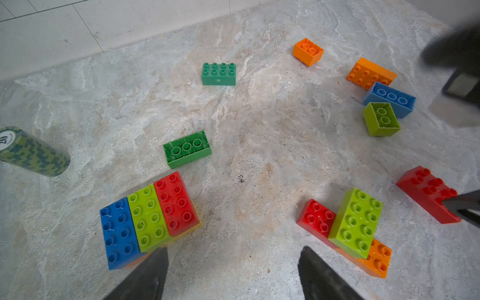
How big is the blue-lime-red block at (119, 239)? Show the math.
Actual span ~ 6.4 cm
Edges: (108, 205), (127, 264)
Span in the image = sqrt((127 - 108)**2 + (264 - 205)**2) = 62 px
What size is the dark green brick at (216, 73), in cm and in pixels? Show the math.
Actual span ~ 6.0 cm
Edges: (201, 73), (235, 74)
Span in the image = sqrt((235 - 201)**2 + (74 - 73)**2) = 34 px
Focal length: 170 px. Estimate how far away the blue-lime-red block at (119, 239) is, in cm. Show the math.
Depth = focal length * actual span / span in the image = 170 * 6.4 / 62 = 17.5 cm
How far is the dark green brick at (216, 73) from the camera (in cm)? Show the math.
Depth = focal length * actual span / span in the image = 170 * 6.0 / 34 = 30.0 cm
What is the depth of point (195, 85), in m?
0.316
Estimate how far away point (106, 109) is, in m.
0.297
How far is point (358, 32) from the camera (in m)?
0.371
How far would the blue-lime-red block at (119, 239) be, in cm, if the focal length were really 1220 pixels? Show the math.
Depth = focal length * actual span / span in the image = 1220 * 6.4 / 62 = 125.9 cm
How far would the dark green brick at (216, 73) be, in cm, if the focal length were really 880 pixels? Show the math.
Depth = focal length * actual span / span in the image = 880 * 6.0 / 34 = 155.3 cm
